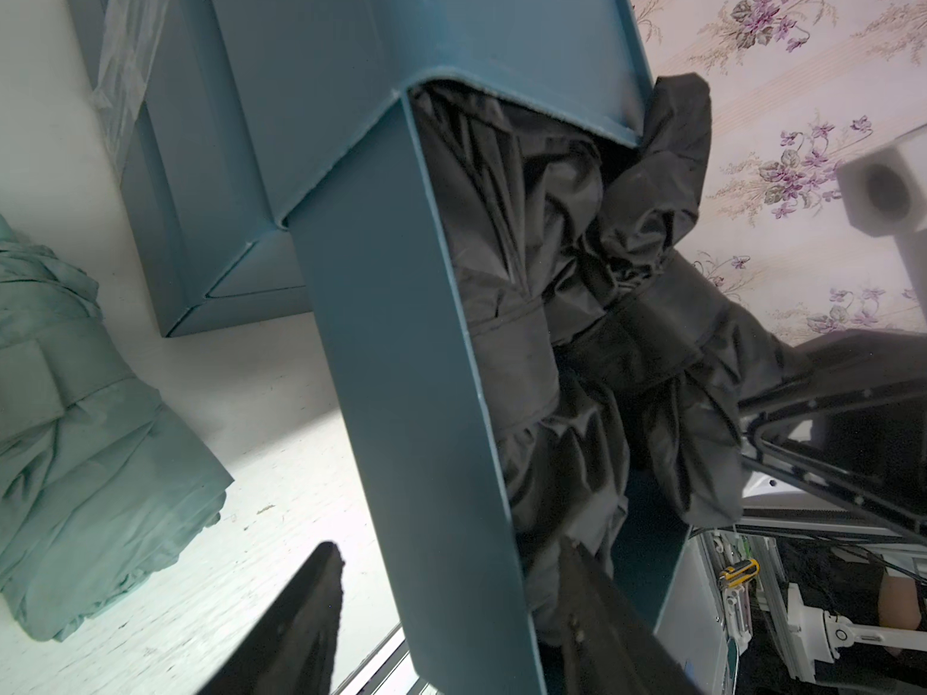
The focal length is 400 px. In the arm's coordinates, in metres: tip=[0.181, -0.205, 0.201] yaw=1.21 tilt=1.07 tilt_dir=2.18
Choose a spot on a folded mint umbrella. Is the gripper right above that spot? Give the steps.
Folded mint umbrella: pixel (38, 427)
Spot straight below the gripper: (207, 519)
Offset right in the image ≈ -0.077 m
Offset up in the image ≈ 0.035 m
Image right, in the arm's axes = (cos(yaw), sin(yaw)) = (cos(1.21), sin(1.21)) = (0.353, 0.936)
Image up, in the arm's axes = (-sin(yaw), cos(yaw)) = (-0.936, 0.353)
Move = offset right · image right + offset up · image up = -0.077 · (0.353, 0.936) + 0.035 · (-0.936, 0.353) = (-0.060, -0.060) m
Goal = tip + move = (0.181, -0.205) + (-0.060, -0.060) = (0.121, -0.265) m
Length of the move = √((-0.060)² + (-0.060)²) = 0.085 m
Lined up (within 0.02 m)? 0.085 ≥ 0.02, so no
